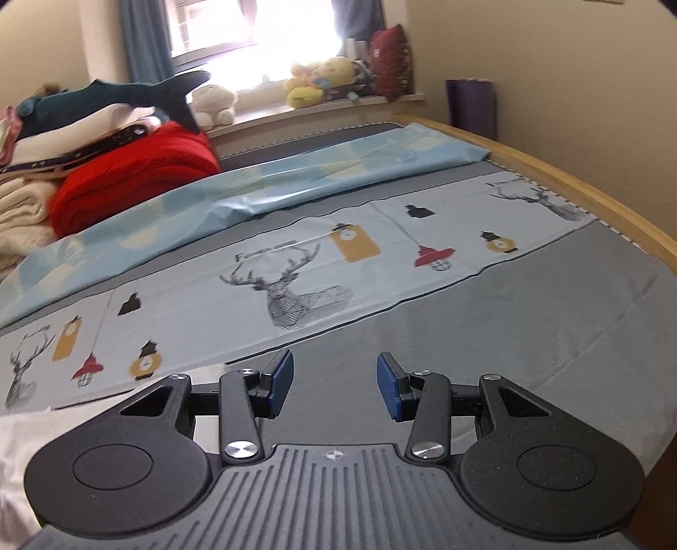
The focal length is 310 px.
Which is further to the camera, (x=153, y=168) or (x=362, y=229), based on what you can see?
(x=153, y=168)

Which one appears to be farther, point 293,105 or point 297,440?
point 293,105

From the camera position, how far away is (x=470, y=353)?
1.145 feet

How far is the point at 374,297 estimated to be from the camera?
0.457 metres

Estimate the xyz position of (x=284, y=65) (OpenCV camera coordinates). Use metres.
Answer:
(-0.363, -1.541, 1.837)

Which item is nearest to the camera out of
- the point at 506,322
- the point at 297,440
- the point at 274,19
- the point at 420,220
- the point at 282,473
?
the point at 282,473

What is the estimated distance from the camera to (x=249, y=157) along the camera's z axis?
120.7 centimetres

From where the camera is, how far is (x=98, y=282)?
63.2 centimetres

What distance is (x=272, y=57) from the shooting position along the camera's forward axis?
1780 millimetres

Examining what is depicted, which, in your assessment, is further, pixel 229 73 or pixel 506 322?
pixel 229 73

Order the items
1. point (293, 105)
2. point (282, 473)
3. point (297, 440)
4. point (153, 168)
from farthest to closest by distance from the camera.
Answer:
point (293, 105)
point (153, 168)
point (297, 440)
point (282, 473)

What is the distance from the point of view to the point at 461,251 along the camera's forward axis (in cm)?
51.2

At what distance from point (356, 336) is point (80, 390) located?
0.460 meters

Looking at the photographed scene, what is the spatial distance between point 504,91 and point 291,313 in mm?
1331

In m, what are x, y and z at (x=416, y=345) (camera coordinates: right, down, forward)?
(0.098, 0.076, 0.374)

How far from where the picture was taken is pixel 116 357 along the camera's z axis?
0.427 metres

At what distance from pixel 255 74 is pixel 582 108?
2005 mm

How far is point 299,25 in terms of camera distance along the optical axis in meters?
1.656

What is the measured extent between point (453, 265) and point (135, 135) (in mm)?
983

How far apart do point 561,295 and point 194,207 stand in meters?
0.838

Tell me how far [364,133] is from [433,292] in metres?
1.036

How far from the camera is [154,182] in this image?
768 mm

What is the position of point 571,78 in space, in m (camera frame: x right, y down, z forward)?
(0.844, -0.737, 0.710)
